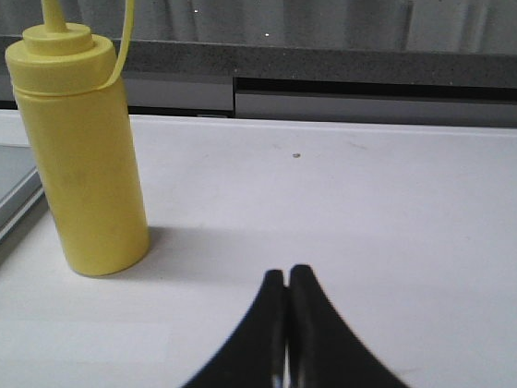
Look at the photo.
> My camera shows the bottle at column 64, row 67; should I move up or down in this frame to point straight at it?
Up
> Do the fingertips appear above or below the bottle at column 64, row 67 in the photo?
Below
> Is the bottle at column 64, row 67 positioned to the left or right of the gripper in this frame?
Left
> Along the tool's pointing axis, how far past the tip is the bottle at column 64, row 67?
161 mm
